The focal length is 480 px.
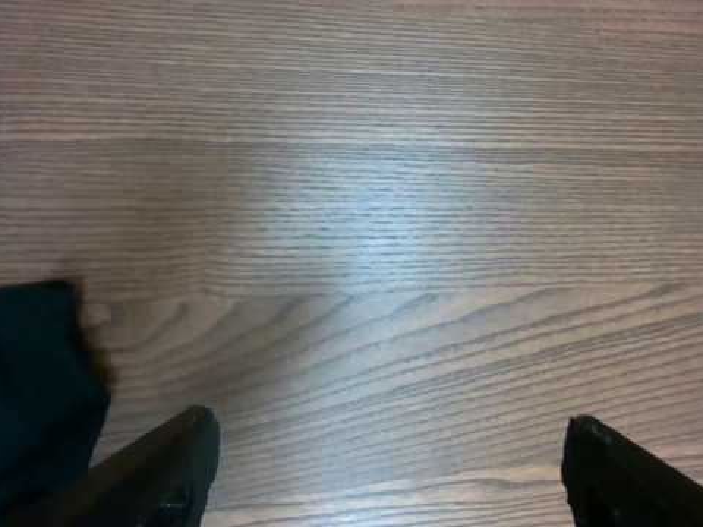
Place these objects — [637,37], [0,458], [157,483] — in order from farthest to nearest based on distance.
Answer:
1. [637,37]
2. [0,458]
3. [157,483]

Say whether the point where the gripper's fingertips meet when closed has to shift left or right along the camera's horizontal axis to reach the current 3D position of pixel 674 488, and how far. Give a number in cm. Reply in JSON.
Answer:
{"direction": "right", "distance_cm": 3.6}

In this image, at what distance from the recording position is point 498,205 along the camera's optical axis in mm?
301

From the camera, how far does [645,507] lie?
2.48 inches

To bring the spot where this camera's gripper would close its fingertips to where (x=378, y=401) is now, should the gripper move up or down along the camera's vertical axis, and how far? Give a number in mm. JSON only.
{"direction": "down", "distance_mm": 52}

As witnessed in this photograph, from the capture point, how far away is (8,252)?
26.2cm

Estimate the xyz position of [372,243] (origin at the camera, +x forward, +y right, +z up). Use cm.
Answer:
(29.0, 1.4, 1.2)

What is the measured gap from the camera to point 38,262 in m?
0.26

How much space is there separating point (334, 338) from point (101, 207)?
0.15 m

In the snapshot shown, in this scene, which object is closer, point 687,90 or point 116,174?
point 116,174

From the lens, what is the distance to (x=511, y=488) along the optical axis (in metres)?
0.31

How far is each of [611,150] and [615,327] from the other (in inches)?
4.86

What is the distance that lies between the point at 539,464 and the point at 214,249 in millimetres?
254

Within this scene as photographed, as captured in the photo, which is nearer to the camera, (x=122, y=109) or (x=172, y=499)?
(x=172, y=499)

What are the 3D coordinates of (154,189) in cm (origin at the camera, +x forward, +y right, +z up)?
(27.1, -10.7, 4.1)

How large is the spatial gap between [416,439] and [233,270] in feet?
0.51

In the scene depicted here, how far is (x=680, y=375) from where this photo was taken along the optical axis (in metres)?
0.33

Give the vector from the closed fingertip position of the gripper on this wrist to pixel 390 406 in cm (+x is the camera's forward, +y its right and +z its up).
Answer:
(20.1, 1.7, -5.5)

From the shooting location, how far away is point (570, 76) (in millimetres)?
305

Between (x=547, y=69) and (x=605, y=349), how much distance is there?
195 mm

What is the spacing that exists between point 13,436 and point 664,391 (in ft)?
1.33

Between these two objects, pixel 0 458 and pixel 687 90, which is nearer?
pixel 0 458

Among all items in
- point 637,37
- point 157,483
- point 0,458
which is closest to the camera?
point 157,483

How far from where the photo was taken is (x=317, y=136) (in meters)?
0.28

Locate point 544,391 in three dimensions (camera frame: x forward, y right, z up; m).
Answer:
(0.311, 0.131, -0.087)

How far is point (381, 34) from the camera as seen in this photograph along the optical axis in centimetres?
28.6

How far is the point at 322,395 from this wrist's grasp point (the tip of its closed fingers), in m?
0.20
